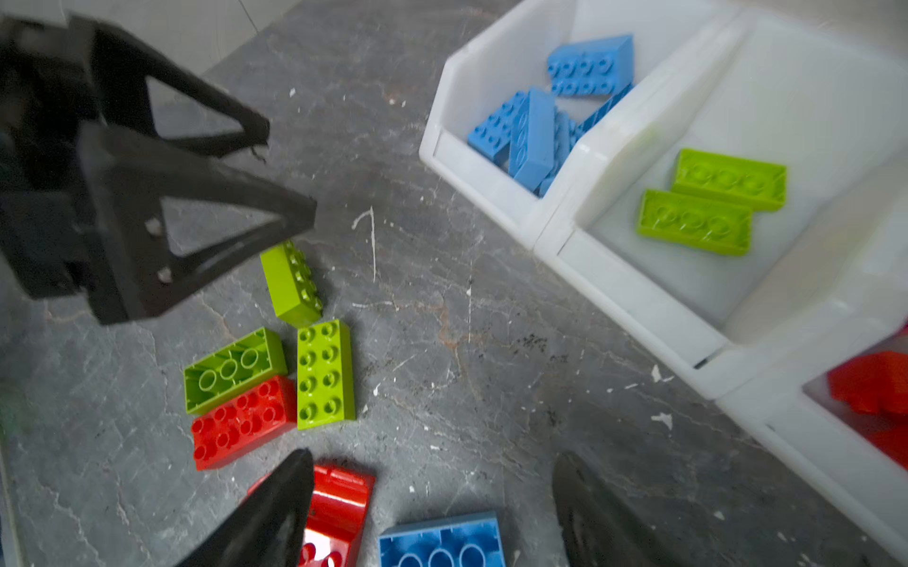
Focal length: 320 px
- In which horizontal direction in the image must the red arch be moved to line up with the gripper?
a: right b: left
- a
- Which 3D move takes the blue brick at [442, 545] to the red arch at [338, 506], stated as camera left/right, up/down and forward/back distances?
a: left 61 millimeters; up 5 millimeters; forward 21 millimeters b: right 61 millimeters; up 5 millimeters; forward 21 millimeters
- a
